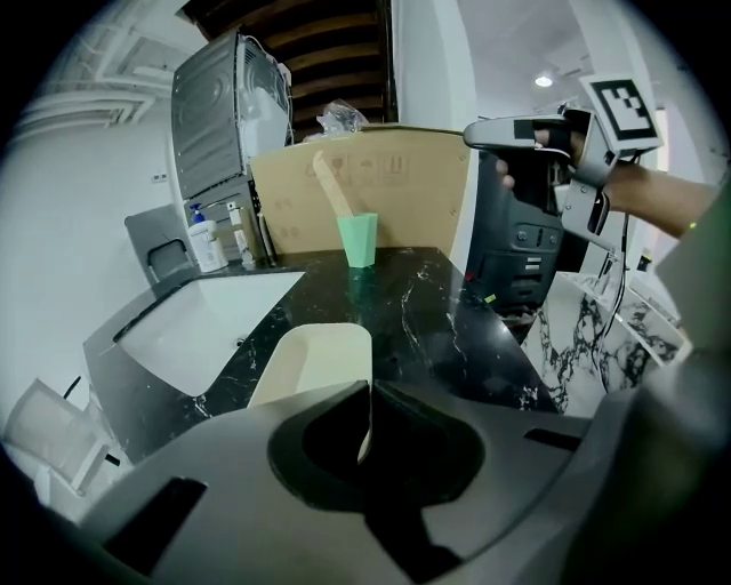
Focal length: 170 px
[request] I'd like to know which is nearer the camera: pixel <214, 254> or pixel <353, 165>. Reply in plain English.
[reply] The nearer one is pixel <353, 165>.
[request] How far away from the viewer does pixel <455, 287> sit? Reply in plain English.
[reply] 244 millimetres, roughly.
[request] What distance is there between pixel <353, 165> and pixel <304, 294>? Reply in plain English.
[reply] It's about 282 millimetres.
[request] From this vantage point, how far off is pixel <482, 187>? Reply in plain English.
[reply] Roughly 633 millimetres.
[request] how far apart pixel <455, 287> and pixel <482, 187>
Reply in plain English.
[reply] It's about 731 millimetres.
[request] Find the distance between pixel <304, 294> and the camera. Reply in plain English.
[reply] 255 millimetres.
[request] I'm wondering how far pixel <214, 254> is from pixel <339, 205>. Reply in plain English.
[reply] Straight line: 406 millimetres.
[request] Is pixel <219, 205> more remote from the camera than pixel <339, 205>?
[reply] Yes
